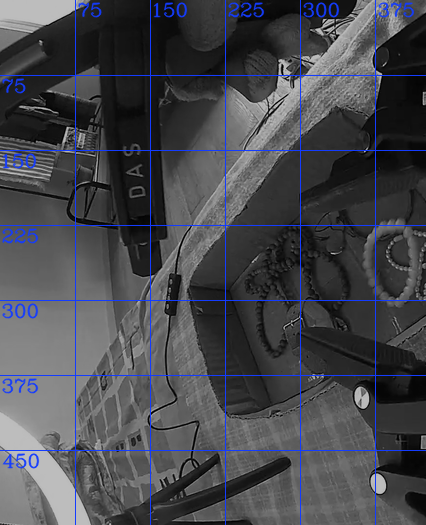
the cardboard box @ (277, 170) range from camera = 25.3 cm.
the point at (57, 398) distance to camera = 129.0 cm.
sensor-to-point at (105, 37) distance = 7.0 cm.
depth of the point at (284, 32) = 10.7 cm.
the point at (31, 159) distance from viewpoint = 163.9 cm.
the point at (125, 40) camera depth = 7.2 cm.
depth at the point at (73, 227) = 202.0 cm.
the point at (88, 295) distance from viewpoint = 178.9 cm.
